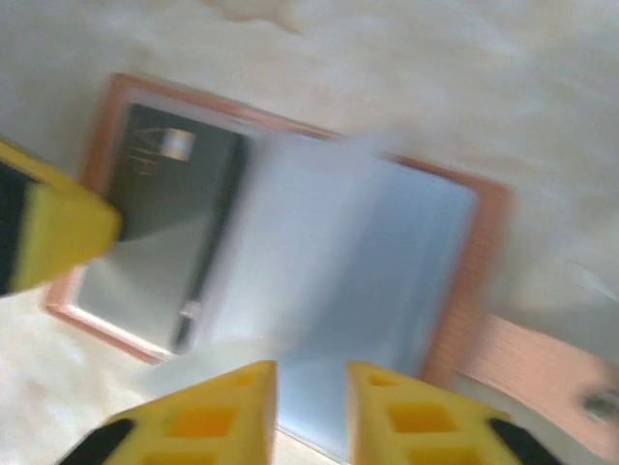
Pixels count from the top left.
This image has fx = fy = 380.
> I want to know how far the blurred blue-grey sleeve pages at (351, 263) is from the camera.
12.7 cm
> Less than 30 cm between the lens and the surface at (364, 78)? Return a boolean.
true
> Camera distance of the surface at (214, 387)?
7.6 cm
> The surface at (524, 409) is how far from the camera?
12.0 cm
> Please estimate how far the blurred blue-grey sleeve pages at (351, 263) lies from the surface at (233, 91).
8.5 cm
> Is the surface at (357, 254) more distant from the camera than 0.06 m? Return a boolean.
true
